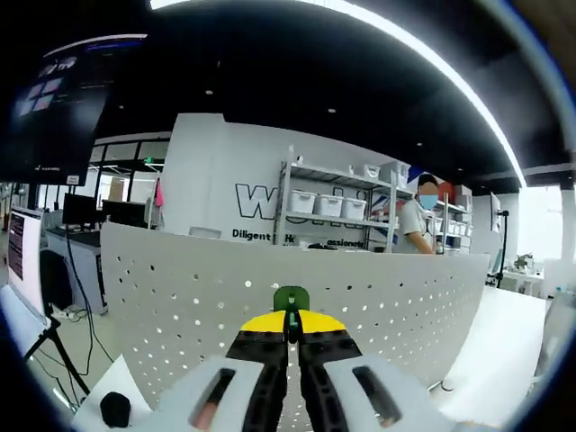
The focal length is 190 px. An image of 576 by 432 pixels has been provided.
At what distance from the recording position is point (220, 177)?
251.8 cm

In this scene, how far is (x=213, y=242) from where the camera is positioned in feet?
0.542

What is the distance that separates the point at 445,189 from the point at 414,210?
3.214 metres

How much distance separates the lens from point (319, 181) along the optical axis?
2797 millimetres

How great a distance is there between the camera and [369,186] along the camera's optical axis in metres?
2.687

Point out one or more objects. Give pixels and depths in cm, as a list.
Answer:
- panel (180, 297): 16.0 cm
- green hook (291, 298): 12.2 cm

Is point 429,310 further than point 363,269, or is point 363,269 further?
point 429,310

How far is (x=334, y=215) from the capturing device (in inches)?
89.00

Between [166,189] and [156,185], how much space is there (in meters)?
0.250

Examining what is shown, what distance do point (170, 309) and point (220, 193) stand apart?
8.362ft

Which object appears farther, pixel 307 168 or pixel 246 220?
pixel 246 220

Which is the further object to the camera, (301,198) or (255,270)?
(301,198)

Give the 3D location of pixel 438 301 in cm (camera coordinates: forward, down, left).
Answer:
(21.4, 12.6, -23.7)

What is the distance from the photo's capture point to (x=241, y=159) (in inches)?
101.67

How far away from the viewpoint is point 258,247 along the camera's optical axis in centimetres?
17.1

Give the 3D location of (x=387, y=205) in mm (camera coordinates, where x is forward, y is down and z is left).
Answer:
(2852, -261, -1619)

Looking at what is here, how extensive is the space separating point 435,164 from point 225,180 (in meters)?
3.917

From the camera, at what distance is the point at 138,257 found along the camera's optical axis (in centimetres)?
15.2
